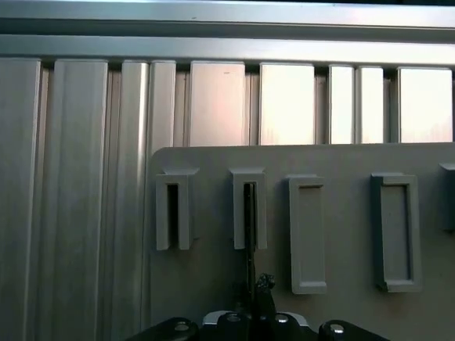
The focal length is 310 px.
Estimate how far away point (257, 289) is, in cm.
14.4
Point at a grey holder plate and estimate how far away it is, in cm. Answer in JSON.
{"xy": [358, 249], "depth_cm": 16.5}
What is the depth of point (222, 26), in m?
0.175
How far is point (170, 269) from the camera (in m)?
0.166
